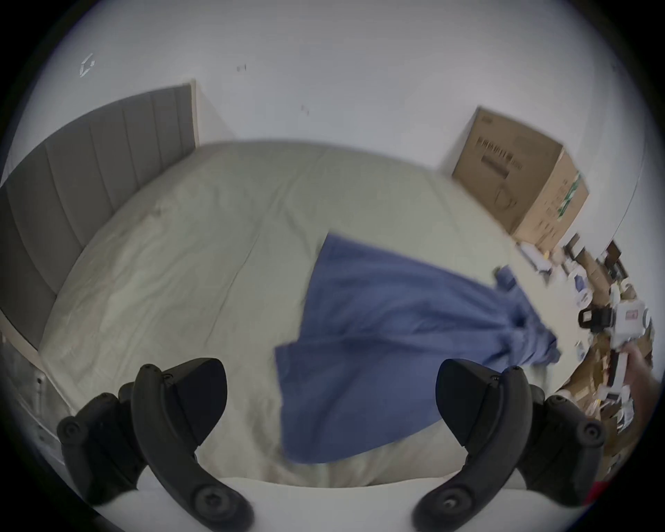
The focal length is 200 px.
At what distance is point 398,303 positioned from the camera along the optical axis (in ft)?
0.972

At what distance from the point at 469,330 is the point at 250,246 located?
414 millimetres

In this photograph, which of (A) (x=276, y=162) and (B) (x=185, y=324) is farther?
(A) (x=276, y=162)

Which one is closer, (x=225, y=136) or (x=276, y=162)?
(x=276, y=162)

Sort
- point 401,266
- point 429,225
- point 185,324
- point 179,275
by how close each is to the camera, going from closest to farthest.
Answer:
point 185,324
point 179,275
point 401,266
point 429,225

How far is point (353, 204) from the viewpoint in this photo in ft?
1.568

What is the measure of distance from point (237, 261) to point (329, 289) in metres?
0.160

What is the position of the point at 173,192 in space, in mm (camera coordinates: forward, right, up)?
(424, -466, 219)

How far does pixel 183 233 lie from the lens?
32.3 centimetres

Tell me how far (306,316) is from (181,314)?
0.185 meters

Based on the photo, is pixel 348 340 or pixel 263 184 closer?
pixel 348 340

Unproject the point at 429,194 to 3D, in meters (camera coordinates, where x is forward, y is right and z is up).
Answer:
(0.650, 0.362, 0.272)

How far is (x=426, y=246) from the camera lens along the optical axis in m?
0.413

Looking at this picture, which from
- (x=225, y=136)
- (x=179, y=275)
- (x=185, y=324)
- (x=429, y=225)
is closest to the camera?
(x=185, y=324)

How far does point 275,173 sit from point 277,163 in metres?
0.094

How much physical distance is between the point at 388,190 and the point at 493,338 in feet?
1.659

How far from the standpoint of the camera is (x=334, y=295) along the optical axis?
288 mm

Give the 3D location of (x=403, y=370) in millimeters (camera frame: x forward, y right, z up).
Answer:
(222, 91, -134)

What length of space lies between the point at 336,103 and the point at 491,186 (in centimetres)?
85.8

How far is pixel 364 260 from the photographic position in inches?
13.72

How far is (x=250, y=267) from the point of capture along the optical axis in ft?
0.981

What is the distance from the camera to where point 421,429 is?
0.172 meters

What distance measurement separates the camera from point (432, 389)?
0.680 feet
